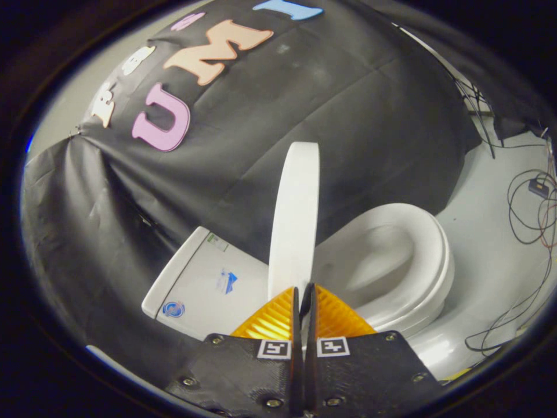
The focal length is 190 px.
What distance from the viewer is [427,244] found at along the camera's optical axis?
25.0 cm

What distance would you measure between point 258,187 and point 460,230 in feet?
2.60

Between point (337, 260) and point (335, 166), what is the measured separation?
36.3 centimetres

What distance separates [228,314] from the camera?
358mm

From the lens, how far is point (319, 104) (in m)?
0.53

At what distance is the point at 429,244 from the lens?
245 mm

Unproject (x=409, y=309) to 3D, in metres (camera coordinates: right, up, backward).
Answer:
(0.205, -0.186, -0.209)

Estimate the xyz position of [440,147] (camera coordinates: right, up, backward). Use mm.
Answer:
(585, 278, -477)

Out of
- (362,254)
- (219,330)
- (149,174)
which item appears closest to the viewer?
(219,330)

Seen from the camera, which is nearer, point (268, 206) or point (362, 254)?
point (362, 254)

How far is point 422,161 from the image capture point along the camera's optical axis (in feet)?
1.73

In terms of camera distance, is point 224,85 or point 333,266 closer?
point 333,266

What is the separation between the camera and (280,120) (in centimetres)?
58.4

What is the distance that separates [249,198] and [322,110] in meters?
0.47

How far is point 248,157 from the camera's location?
0.68m

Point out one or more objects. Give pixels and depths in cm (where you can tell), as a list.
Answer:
- tank (200, 284): 38.1 cm
- bowl (374, 261): 42.4 cm
- pale floor (484, 232)
- seat (426, 255): 23.9 cm

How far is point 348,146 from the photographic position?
1.891 ft

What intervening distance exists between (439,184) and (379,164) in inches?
11.51
